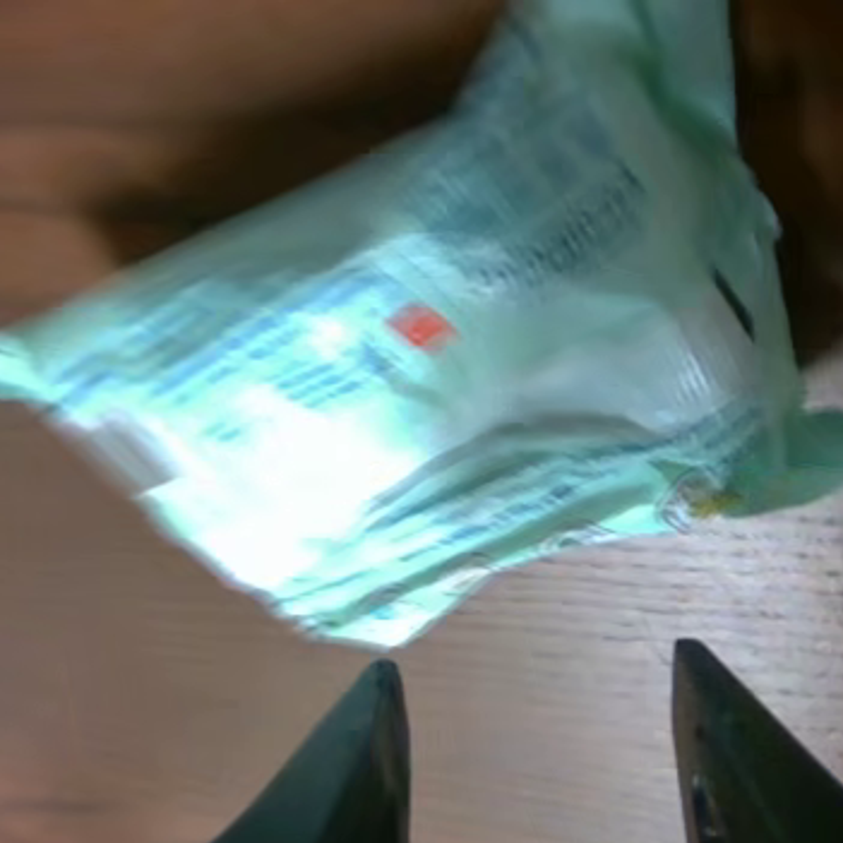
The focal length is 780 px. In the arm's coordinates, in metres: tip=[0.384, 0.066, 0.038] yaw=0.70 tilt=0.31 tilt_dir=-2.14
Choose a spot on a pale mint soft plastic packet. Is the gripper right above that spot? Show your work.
Pale mint soft plastic packet: at (445, 375)
Where the gripper would land: (603, 491)
Gap right in the picture ≈ -0.013 m
Gap up in the picture ≈ 0.037 m
Picture right, in the arm's axes = (cos(yaw), sin(yaw)) = (cos(0.70), sin(0.70)) = (0.765, 0.644)
Picture up, in the arm's axes = (-sin(yaw), cos(yaw)) = (-0.644, 0.765)
Move = gap right × picture right + gap up × picture up = -0.013 × (0.765, 0.644) + 0.037 × (-0.644, 0.765) = (-0.034, 0.020) m
New position = tip + move = (0.384, 0.066) + (-0.034, 0.020) = (0.350, 0.086) m
Distance to move = √((-0.034)² + 0.020²) = 0.039 m
Lined up (within 0.02 m)? 0.039 ≥ 0.02, so no
